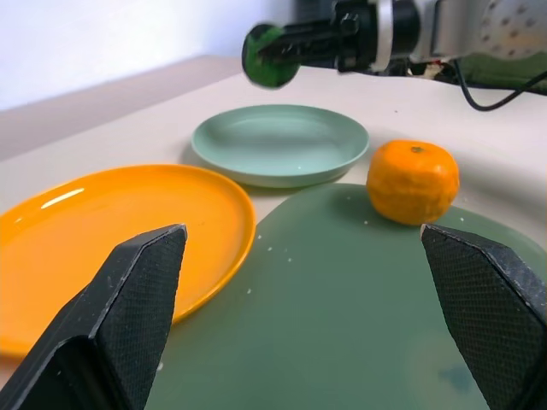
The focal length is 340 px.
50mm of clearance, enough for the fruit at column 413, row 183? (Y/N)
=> N
